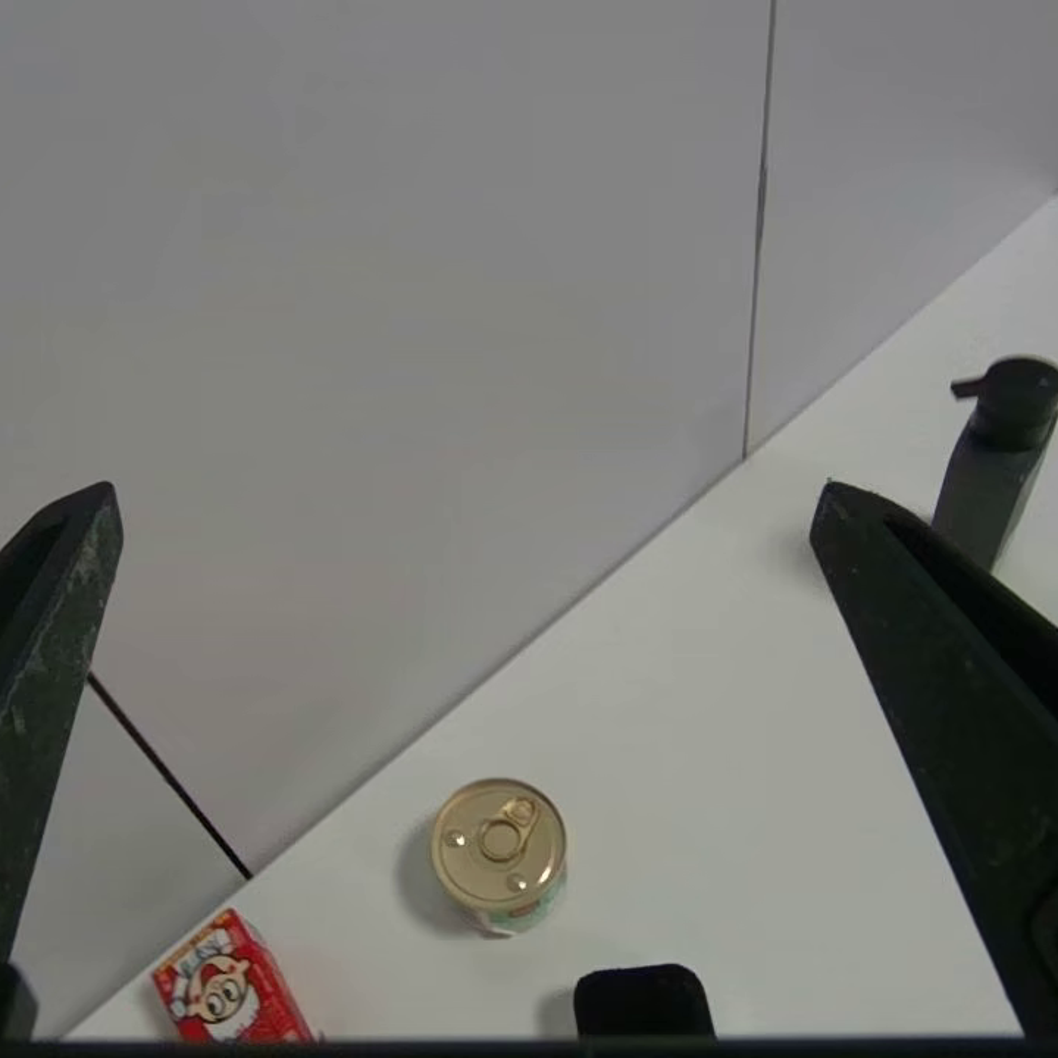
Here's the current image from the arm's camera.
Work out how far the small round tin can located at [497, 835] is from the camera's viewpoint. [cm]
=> Roughly 46cm from the viewpoint.
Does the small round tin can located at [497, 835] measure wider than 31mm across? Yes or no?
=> Yes.
